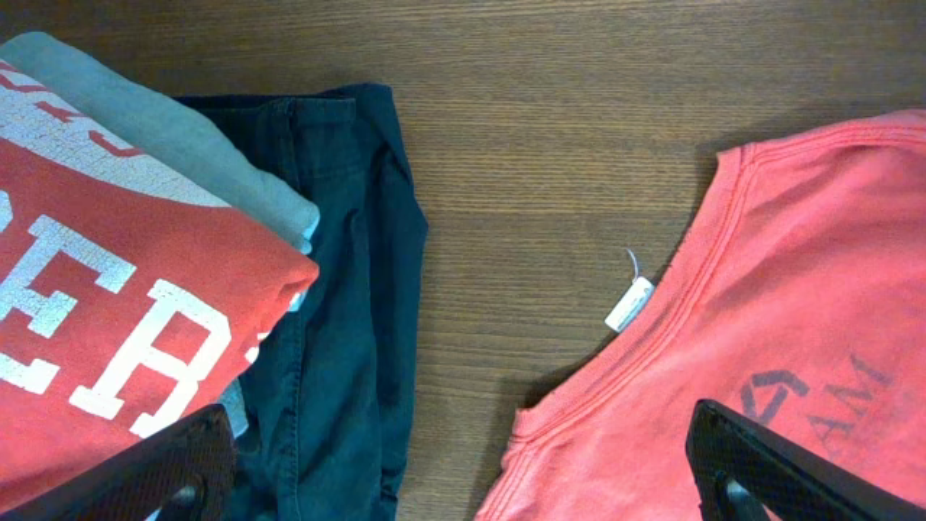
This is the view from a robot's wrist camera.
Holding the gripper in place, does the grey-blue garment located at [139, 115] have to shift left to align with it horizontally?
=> no
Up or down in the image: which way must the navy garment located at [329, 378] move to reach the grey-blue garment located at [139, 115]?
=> up
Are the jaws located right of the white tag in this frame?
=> no
